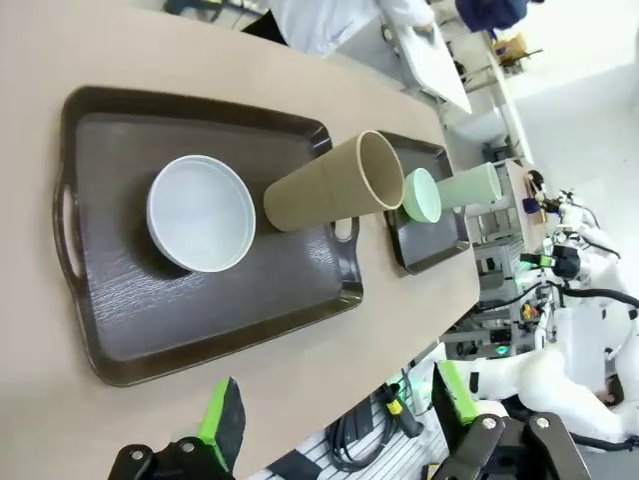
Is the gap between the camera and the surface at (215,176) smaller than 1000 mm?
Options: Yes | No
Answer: Yes
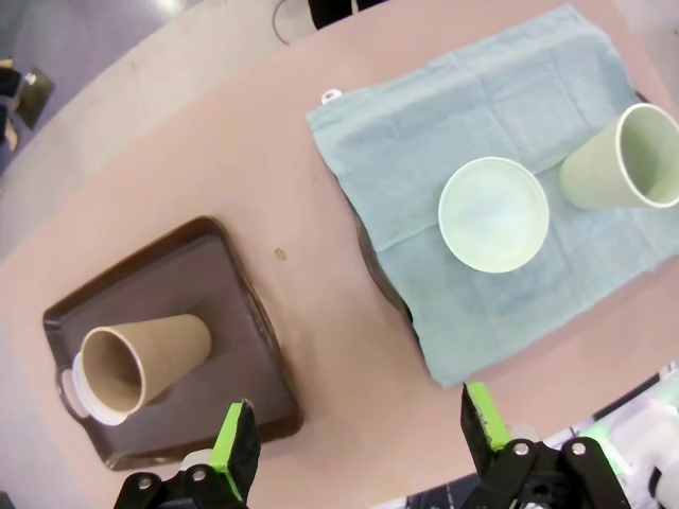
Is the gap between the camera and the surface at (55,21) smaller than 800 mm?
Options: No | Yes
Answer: No
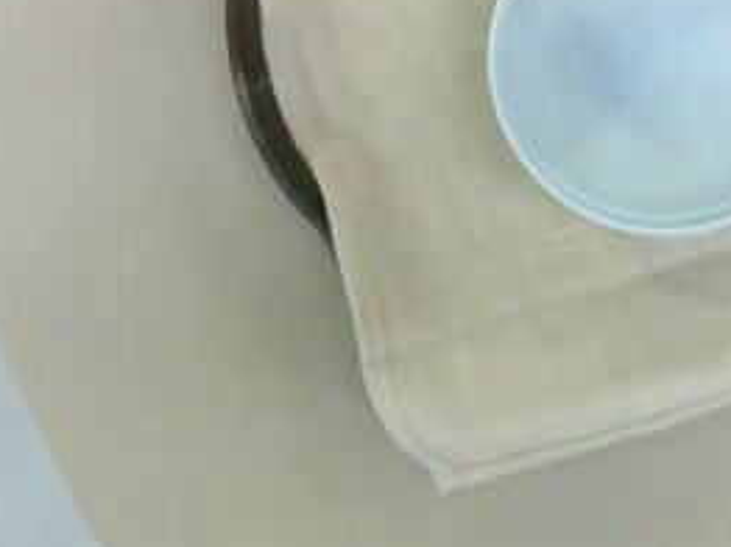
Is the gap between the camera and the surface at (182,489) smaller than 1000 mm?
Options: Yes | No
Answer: Yes
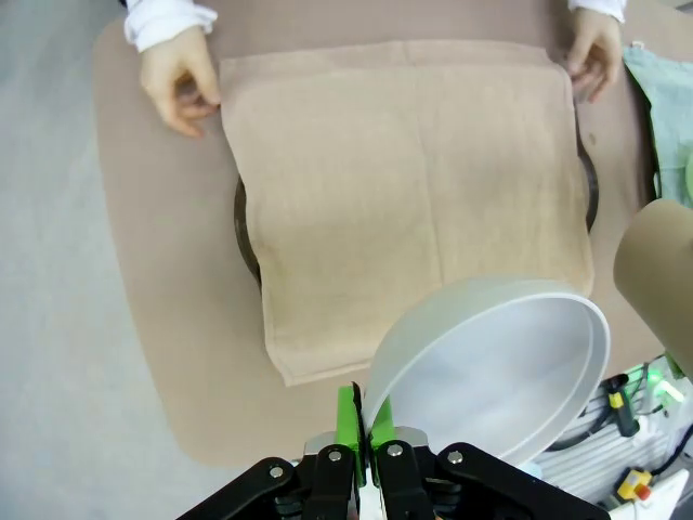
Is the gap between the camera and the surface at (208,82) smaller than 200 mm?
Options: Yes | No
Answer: No
